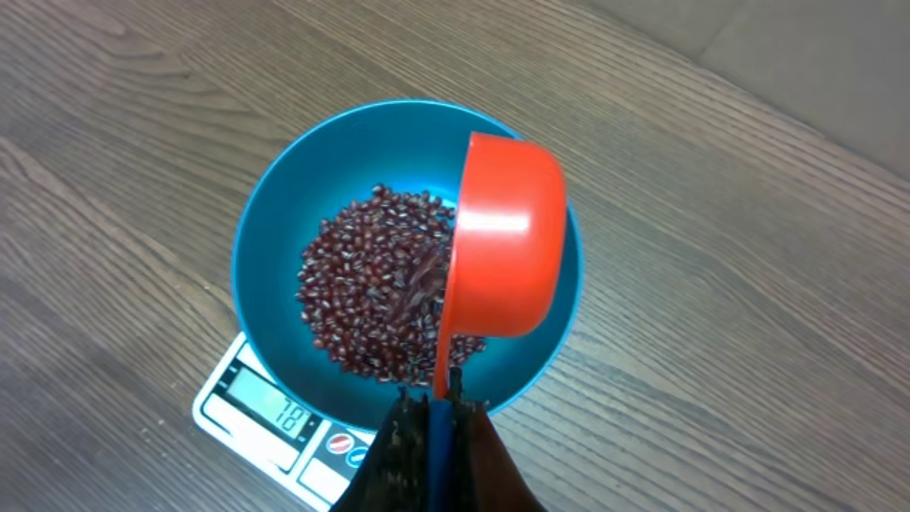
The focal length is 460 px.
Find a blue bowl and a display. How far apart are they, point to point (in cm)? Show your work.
Blue bowl: at (393, 142), depth ≈ 26.8 cm
Display: at (250, 390), depth ≈ 27.9 cm
Gap across the image ≈ 17.2 cm
Depth gap = 27.9 - 26.8 = 1.1 cm
Straight-line distance = sqrt(gap across the image^2 + depth gap^2) = sqrt(17.2^2 + 1.1^2) = 17.2 cm
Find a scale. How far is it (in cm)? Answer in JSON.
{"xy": [302, 448], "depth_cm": 27.2}
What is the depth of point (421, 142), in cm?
27.0
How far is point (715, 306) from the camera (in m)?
0.33
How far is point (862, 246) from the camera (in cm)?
34.7
